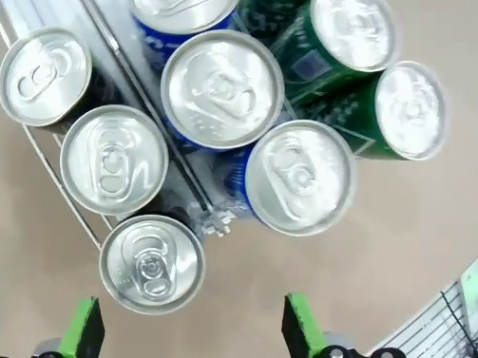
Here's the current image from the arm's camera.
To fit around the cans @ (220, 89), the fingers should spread 2.0 inches.
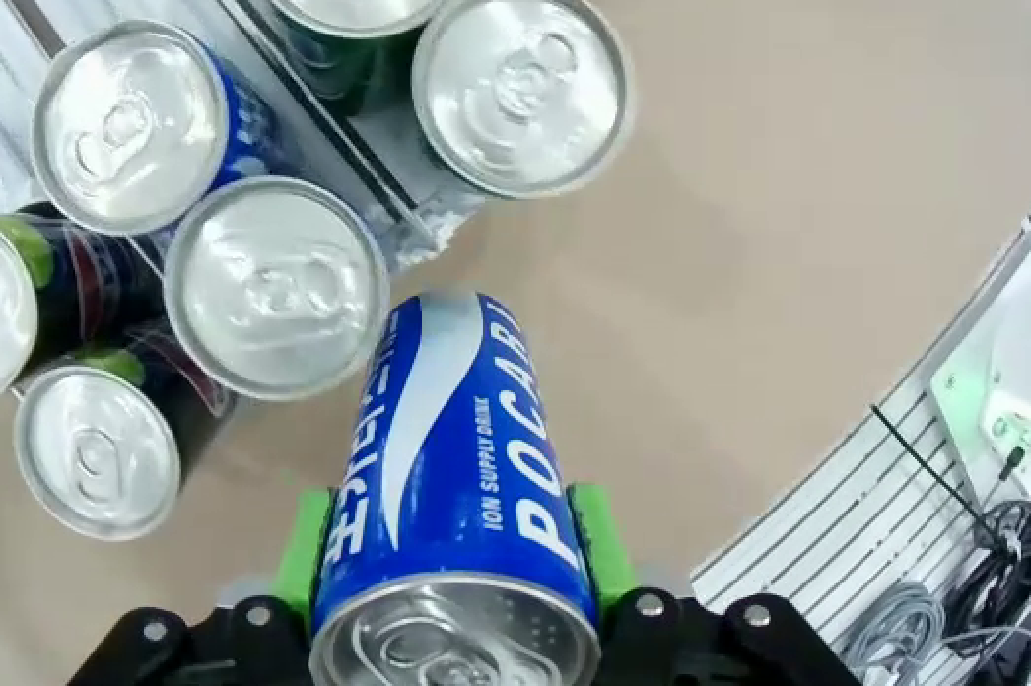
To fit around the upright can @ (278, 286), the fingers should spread 2.0 inches.
